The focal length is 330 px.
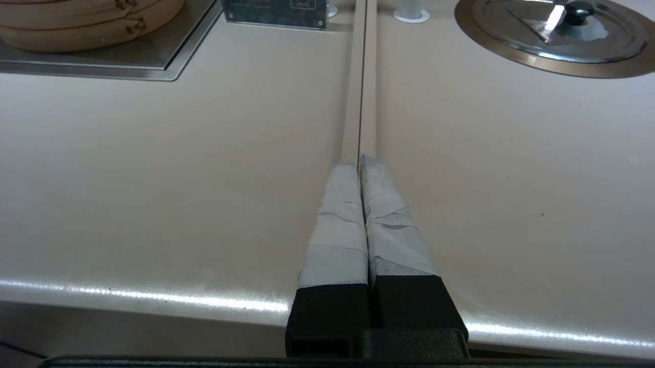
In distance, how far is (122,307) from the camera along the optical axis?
0.215 metres

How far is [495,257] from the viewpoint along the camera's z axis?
0.818 feet

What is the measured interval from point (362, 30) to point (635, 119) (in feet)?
1.071

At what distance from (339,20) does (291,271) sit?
0.396 m

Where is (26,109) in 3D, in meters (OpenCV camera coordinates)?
(-0.315, -0.083, 0.345)

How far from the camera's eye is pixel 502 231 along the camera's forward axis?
26.4 cm

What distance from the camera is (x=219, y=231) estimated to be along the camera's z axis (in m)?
0.255

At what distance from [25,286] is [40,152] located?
144 mm

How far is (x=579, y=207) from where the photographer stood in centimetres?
28.1

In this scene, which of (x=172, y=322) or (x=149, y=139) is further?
(x=149, y=139)

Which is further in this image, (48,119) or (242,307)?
(48,119)

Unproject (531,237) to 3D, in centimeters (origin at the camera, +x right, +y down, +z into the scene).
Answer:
(16.1, 3.9, 26.1)

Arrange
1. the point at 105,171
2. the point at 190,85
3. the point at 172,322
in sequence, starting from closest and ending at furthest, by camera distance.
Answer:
1. the point at 172,322
2. the point at 105,171
3. the point at 190,85

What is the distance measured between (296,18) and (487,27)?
275 millimetres

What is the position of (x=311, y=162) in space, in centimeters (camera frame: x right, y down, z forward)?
(-1.5, -2.4, 30.2)

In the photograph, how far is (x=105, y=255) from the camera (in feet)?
0.786

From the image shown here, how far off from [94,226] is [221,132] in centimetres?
13.4

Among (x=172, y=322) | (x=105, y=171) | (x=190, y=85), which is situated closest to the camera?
(x=172, y=322)

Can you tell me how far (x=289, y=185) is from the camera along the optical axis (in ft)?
0.935

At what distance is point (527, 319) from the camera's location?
8.67 inches

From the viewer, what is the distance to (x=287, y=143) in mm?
318

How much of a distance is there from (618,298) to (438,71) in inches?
11.65

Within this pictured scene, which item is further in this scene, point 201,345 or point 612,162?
point 612,162
